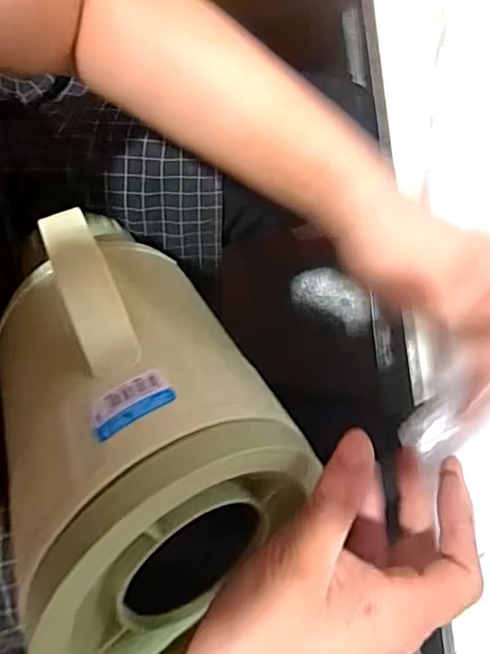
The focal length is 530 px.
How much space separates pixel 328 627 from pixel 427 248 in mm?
161

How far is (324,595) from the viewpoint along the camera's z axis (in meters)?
0.265

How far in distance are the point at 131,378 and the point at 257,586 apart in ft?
0.347

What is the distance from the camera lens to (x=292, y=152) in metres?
0.280

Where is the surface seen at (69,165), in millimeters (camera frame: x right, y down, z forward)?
(-139, -138, 449)

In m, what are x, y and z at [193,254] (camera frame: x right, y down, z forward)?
(-0.042, -0.074, 0.506)

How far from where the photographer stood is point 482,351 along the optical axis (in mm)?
248

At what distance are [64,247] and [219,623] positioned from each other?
0.194 meters

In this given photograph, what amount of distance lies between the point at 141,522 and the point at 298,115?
197 mm

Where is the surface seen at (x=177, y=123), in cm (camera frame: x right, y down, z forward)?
(-4.0, -12.5, 31.2)

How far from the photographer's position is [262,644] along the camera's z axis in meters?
0.267

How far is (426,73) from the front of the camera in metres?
0.475

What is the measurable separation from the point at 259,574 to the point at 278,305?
2.768ft

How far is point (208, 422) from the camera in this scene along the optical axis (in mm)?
269

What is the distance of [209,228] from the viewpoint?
1.586 feet

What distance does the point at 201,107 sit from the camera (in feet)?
0.973

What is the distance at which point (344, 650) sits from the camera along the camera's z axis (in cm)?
26.4
